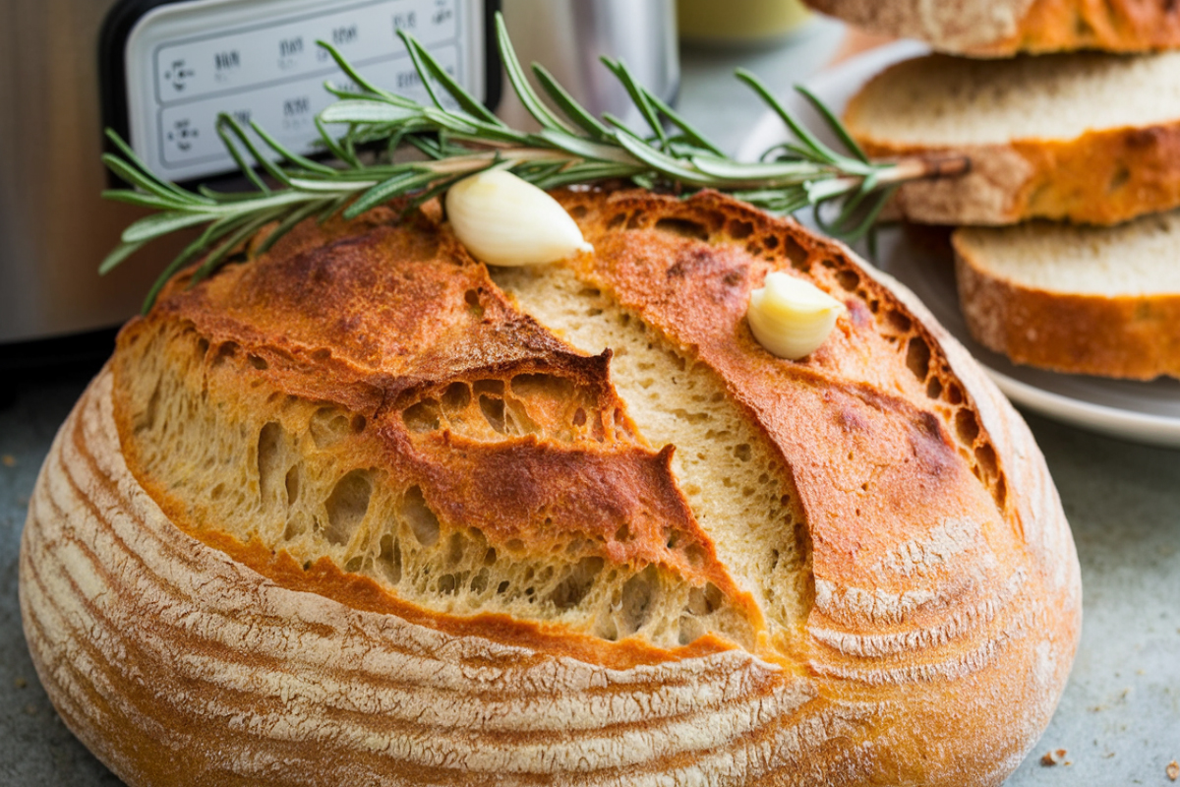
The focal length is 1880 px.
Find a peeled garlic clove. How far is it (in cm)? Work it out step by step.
Location: (511, 220)
Endpoints: (446, 196), (592, 250)
Apparent span = sqrt((592 - 446)^2 + (250 - 196)^2) = 156 px
True span ≈ 3.2 cm
Depth = focal length * true span / apparent span = 1880 * 3.2 / 156 = 38.6 cm
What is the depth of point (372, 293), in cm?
37.8
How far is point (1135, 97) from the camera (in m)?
0.512
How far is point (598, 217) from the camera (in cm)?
40.6
